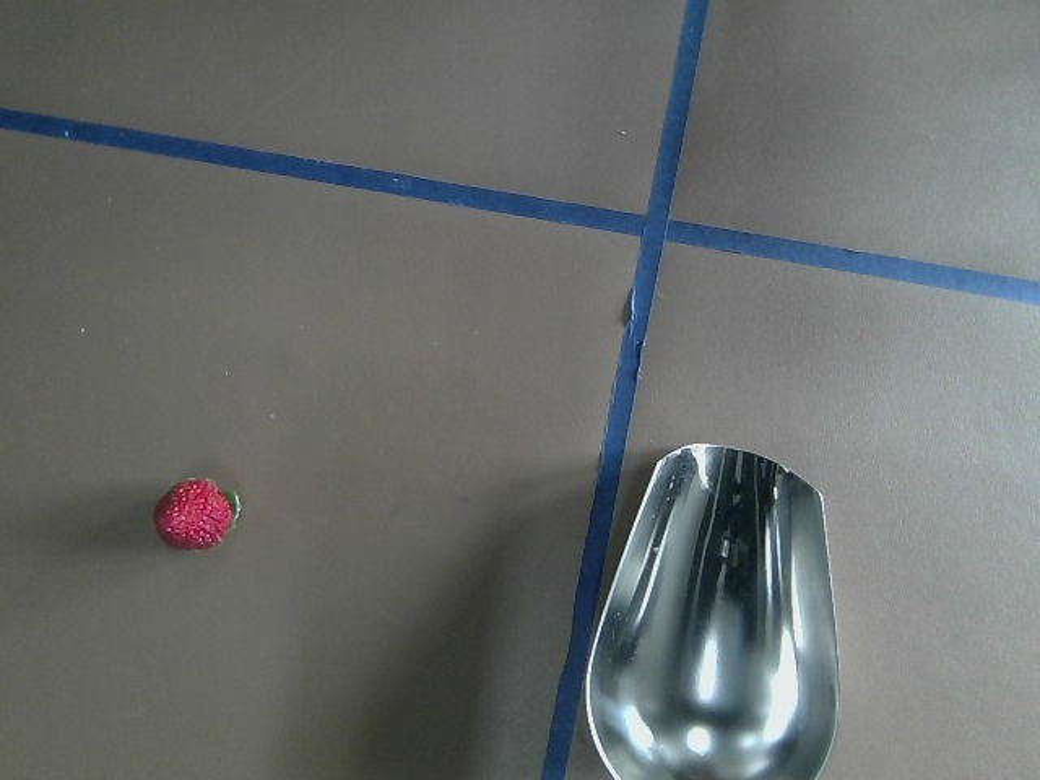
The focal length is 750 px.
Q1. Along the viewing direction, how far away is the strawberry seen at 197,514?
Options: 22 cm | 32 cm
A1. 32 cm

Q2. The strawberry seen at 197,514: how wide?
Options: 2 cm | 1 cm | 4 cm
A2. 4 cm

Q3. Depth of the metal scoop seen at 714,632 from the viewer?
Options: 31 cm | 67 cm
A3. 31 cm

